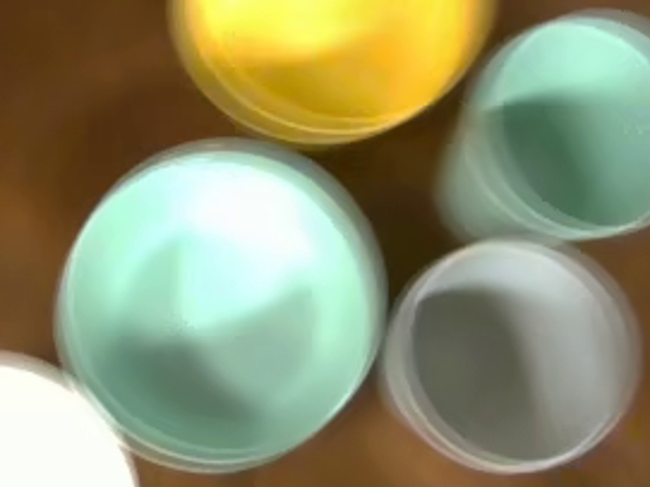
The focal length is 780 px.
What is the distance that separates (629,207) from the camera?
29.6 centimetres

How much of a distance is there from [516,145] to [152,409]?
0.191 metres

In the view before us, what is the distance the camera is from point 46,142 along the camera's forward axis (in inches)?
13.46

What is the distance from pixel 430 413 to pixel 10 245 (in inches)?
7.69

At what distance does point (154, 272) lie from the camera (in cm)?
33.3

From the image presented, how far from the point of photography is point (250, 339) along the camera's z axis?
33.6cm

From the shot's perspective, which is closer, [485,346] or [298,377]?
[485,346]

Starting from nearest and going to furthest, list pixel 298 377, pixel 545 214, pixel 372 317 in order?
pixel 545 214 < pixel 372 317 < pixel 298 377

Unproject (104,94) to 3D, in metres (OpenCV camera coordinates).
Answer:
(-0.100, -0.067, 0.349)

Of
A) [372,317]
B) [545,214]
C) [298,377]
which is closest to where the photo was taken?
[545,214]

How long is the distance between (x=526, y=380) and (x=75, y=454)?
179mm

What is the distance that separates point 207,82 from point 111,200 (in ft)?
0.277

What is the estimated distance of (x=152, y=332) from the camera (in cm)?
32.9

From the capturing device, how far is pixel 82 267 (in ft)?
0.979

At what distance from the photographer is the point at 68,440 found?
0.985 feet

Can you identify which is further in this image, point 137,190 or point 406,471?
point 406,471

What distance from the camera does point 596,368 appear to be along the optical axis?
28.2 centimetres

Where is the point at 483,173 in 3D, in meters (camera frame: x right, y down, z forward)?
(0.058, -0.025, 0.303)

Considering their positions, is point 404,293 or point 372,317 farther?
point 404,293

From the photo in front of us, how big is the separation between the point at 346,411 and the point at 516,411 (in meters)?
0.080

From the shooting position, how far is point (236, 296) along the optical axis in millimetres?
339

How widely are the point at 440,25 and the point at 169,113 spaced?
12.5cm

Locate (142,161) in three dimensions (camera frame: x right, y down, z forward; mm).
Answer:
(-82, -36, 345)
